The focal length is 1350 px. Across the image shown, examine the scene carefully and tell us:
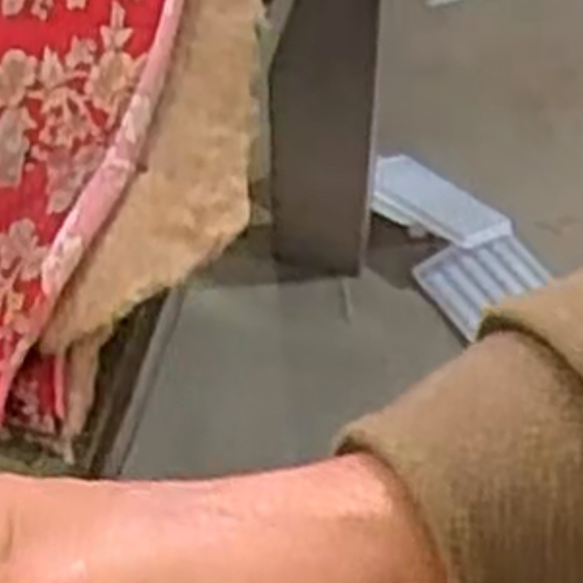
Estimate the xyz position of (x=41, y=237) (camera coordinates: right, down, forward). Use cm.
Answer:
(-6.8, -1.5, 36.2)

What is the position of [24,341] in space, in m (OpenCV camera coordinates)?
(-0.068, 0.013, 0.343)

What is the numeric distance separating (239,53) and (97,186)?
6.5 cm

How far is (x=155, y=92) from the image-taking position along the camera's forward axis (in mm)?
378

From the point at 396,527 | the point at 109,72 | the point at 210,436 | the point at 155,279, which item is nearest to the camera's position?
the point at 396,527

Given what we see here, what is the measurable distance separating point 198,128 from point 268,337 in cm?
74.9

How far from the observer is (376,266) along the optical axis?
1.16 m

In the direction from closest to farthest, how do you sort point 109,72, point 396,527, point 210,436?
1. point 396,527
2. point 109,72
3. point 210,436

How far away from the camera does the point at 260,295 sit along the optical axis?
3.755 feet

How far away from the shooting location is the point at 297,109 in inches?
36.46

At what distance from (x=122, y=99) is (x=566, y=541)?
18.9 cm

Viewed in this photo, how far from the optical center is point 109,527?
0.793 feet

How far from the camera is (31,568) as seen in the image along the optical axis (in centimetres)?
23.4

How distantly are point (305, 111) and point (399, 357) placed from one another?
10.74 inches

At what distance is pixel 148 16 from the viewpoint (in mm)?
398

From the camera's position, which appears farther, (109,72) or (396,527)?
(109,72)

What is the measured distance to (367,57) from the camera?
912 millimetres

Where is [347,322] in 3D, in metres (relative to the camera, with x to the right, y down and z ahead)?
(0.046, 0.025, 1.130)

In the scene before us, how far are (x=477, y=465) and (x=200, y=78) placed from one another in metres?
0.17

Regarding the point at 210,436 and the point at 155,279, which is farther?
the point at 210,436

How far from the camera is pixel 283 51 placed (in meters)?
0.87

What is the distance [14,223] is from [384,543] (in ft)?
0.54

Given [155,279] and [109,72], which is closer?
[155,279]
